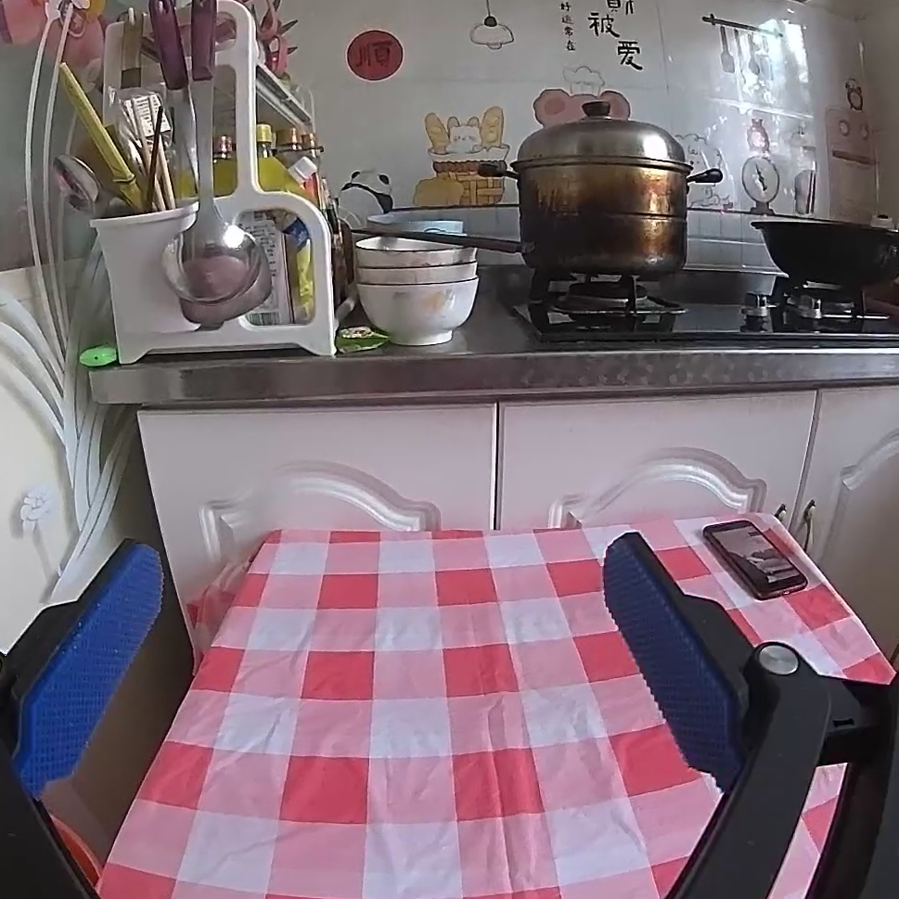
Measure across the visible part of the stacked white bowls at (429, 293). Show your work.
Real size ≈ 12.0 cm
Edge pixels: (358, 288), (474, 297)
Apparent size = √((474 − 358)² + (297 − 288)²) = 116 px
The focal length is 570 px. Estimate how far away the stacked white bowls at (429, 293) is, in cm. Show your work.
Distance = focal length × real size ÷ apparent size = 570 × 12.0 ÷ 116 = 59.0 cm
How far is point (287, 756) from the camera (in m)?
0.33
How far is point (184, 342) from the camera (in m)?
0.57
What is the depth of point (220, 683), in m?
0.40
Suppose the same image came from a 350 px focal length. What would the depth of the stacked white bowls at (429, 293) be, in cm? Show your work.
Distance = focal length × real size ÷ apparent size = 350 × 12.0 ÷ 116 = 36.2 cm
